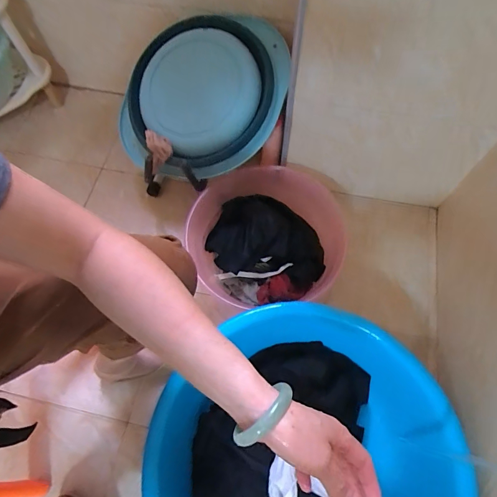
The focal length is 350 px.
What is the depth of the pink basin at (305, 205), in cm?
80.2
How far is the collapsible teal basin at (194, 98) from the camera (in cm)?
77.9
